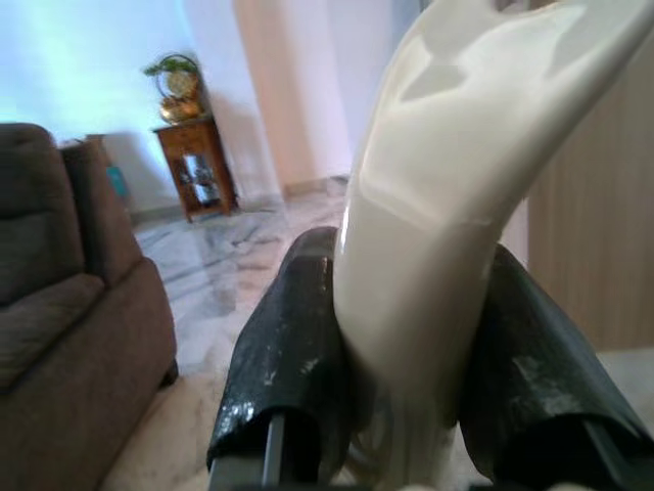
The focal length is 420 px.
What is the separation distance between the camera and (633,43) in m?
0.061

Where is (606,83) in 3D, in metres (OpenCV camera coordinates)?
(0.042, -0.024, 0.063)

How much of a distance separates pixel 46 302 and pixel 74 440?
1.030ft

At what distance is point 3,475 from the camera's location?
2.588 ft

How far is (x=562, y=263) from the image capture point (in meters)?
1.049

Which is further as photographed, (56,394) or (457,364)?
(56,394)

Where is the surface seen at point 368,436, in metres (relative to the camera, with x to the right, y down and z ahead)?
(0.007, 0.033, 0.068)

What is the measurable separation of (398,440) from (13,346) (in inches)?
40.62

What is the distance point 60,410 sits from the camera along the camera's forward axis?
0.887m

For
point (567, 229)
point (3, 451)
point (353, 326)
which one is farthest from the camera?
point (567, 229)

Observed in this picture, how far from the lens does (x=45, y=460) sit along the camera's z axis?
85.0 centimetres

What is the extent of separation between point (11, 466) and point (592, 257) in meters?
1.357

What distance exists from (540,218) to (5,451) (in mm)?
1246

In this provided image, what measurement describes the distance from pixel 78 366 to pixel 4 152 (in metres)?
0.513

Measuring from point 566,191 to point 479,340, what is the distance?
105.8 cm

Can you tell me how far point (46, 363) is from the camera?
2.866 feet

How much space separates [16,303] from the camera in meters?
0.947

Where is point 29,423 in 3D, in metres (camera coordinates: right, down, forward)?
(-0.607, 0.377, 0.830)

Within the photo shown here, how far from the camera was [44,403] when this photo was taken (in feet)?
2.815

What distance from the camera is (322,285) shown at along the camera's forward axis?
65mm

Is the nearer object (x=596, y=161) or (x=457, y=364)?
(x=457, y=364)

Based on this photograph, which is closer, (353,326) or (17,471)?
(353,326)

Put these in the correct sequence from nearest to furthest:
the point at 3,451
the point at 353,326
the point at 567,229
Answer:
the point at 353,326 < the point at 3,451 < the point at 567,229
